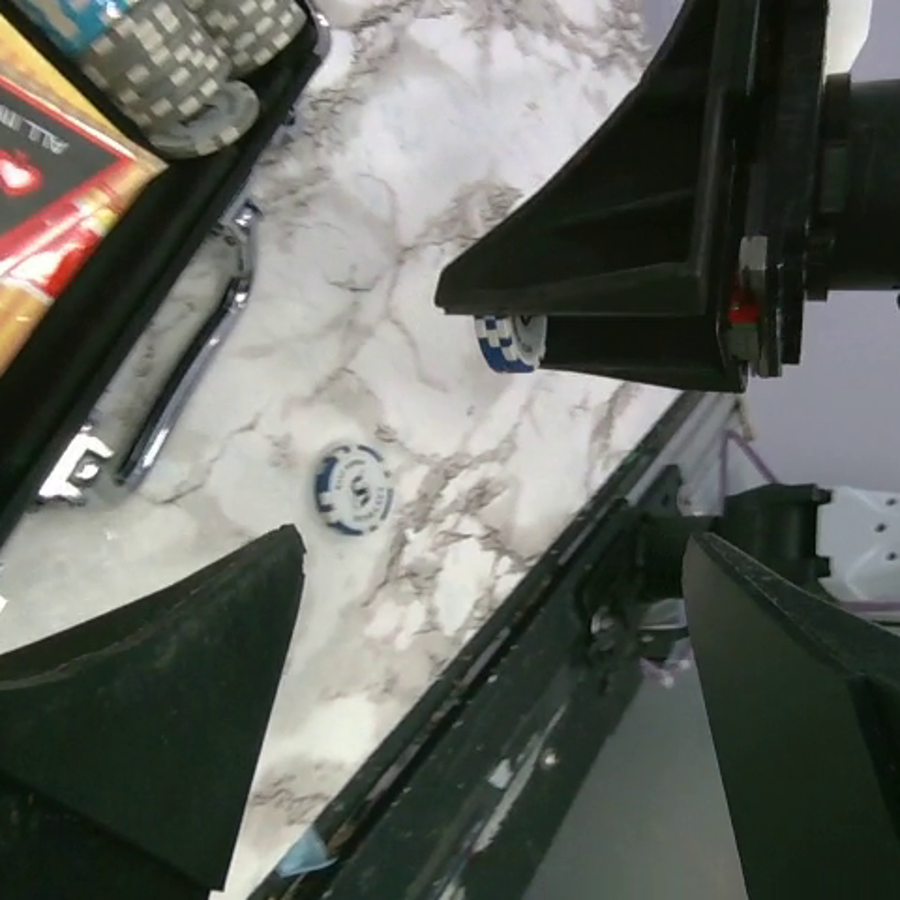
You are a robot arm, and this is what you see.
Would the hand remain short of the marble at [445, 107] following a 500mm forward move along its axis?
no

left/right distance from the fingertips to the marble at [445, 107]
Tell me briefly.
37mm left, approximately.

